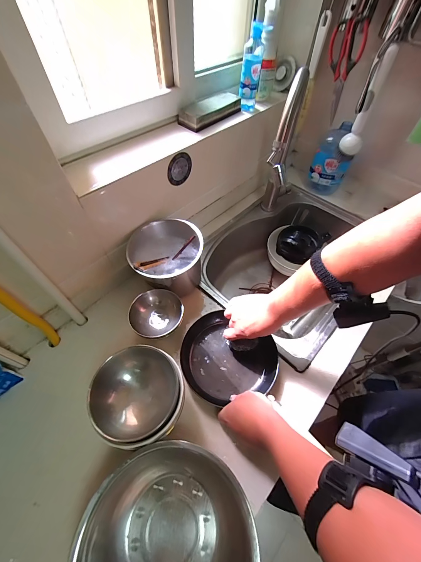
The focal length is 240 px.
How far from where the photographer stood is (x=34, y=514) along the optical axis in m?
0.388

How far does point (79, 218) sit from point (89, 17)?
0.488m

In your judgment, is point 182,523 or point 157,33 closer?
point 182,523

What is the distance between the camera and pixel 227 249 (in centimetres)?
92.3

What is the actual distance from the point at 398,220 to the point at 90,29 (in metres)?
0.787

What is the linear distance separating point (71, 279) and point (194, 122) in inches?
18.38

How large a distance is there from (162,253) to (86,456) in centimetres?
45.6

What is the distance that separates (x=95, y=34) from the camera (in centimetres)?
56.5

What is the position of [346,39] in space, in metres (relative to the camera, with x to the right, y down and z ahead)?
(0.344, -0.609, 0.594)

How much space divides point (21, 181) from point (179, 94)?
1.429 ft

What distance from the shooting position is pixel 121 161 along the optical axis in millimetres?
510

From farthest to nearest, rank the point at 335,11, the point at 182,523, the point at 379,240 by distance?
the point at 335,11
the point at 182,523
the point at 379,240

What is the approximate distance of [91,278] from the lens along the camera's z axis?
1.845 feet

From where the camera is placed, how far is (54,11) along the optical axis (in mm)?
547

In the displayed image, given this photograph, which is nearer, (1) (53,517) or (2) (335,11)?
(1) (53,517)

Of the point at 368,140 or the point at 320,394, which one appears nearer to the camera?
the point at 320,394

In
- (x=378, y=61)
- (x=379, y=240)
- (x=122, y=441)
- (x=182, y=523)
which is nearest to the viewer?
(x=379, y=240)

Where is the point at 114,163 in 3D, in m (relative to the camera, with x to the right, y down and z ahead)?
(-0.204, -0.250, 0.502)

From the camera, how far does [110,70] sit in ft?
2.020

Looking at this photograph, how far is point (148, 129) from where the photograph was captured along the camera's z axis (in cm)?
58.3

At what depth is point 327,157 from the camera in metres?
0.790

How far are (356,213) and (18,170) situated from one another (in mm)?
922

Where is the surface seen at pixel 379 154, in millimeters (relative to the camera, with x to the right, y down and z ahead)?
(557, -417, 774)
